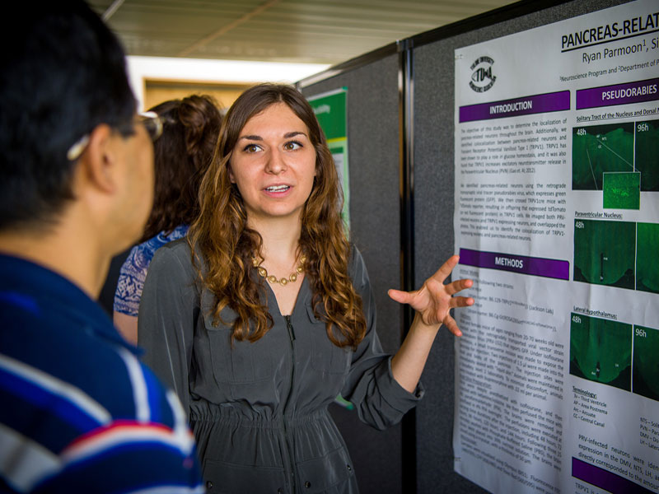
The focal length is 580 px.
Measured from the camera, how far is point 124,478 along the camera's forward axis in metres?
0.41

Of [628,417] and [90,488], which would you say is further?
[628,417]

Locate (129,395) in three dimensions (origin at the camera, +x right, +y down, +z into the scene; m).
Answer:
(-0.15, 0.11, 0.44)

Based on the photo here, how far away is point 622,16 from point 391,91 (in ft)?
2.25

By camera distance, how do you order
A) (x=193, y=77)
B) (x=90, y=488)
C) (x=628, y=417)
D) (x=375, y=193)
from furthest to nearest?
1. (x=193, y=77)
2. (x=375, y=193)
3. (x=628, y=417)
4. (x=90, y=488)

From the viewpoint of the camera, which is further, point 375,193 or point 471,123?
point 375,193

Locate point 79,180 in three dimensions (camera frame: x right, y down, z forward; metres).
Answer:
(-0.21, -0.06, 0.49)

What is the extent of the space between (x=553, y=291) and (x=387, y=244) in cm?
59

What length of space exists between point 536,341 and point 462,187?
364mm

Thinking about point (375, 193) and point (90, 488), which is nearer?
point (90, 488)

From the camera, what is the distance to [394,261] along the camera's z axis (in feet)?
5.11

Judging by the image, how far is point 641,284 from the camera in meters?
0.91

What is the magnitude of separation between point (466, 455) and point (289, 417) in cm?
43

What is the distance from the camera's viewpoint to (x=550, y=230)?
106cm

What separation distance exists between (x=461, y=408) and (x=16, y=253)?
3.49 feet

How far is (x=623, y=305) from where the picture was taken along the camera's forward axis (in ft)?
3.08

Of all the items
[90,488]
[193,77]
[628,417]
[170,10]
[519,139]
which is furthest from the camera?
[193,77]

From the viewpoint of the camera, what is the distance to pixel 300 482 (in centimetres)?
112

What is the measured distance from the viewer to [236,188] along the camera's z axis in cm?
131

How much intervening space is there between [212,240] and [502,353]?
0.64 m

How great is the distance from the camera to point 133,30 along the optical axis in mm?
5949

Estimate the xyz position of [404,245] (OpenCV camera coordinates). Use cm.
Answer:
(19, 0, 149)

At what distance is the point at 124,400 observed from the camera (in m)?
0.43
